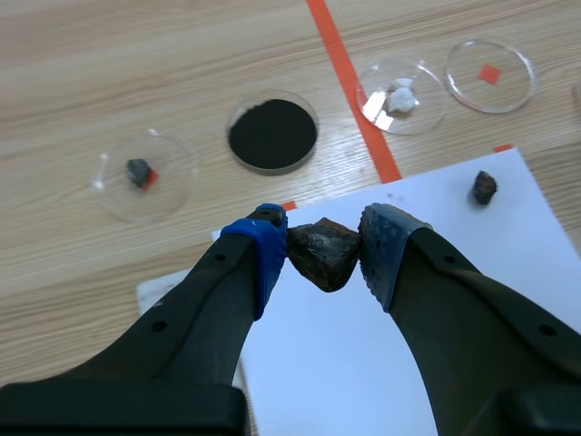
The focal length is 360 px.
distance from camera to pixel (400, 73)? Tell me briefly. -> Somewhere near 37.1 cm.
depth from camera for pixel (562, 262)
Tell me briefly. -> Looks like 30.3 cm.
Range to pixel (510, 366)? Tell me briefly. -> Close to 7.3 cm.
